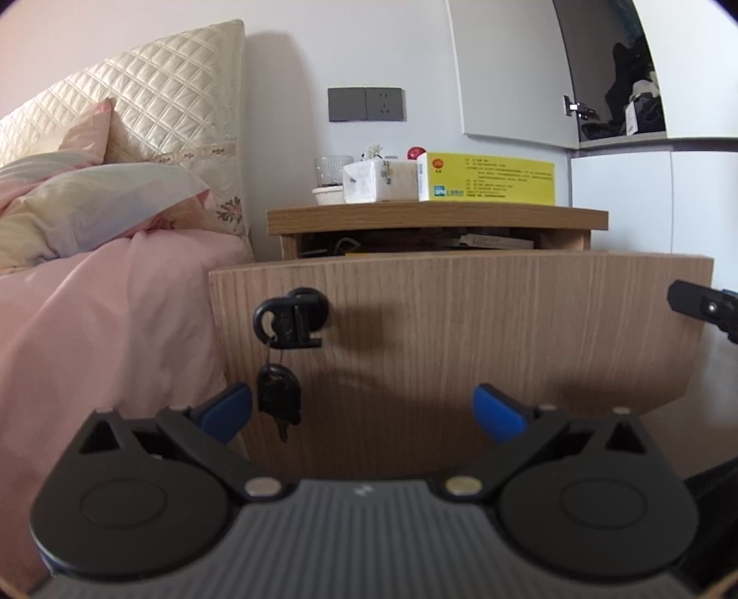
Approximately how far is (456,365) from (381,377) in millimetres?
43

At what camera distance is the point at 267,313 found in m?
0.152

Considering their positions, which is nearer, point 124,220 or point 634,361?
point 634,361

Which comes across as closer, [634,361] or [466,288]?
[466,288]

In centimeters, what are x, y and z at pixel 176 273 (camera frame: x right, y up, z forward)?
(-19.9, 3.5, 31.8)

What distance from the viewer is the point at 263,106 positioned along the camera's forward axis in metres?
0.666

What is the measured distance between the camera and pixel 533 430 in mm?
77

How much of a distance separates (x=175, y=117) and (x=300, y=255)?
0.470 m

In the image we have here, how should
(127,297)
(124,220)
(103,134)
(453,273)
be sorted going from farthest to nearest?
(103,134), (124,220), (127,297), (453,273)

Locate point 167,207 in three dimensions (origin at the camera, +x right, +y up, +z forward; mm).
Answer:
(-271, 136, 395)

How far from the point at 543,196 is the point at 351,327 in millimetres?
309

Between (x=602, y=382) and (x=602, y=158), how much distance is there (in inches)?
28.77

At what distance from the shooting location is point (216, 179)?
58.5cm

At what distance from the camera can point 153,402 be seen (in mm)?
206

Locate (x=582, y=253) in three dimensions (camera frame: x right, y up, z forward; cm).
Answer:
(13.1, 3.3, 17.6)

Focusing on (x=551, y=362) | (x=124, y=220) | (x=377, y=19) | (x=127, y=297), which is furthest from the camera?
(x=377, y=19)

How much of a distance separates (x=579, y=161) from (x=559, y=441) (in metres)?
0.938

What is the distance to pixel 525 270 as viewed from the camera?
173 millimetres

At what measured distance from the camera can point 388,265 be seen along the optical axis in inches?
6.56

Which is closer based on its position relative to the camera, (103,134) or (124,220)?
(124,220)

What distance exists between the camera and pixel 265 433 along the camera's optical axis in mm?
189

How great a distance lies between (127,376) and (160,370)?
0.054 m

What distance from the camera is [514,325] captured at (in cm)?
18.2
